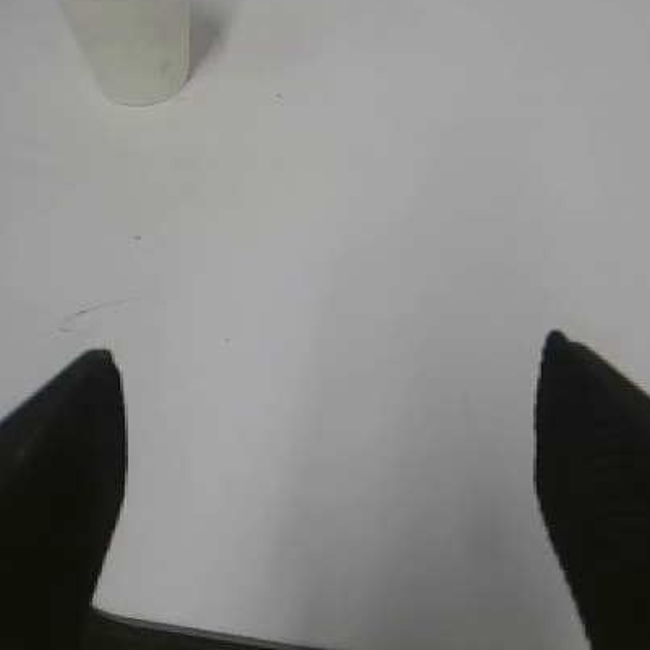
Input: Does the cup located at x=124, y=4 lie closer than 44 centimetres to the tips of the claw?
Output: Yes.
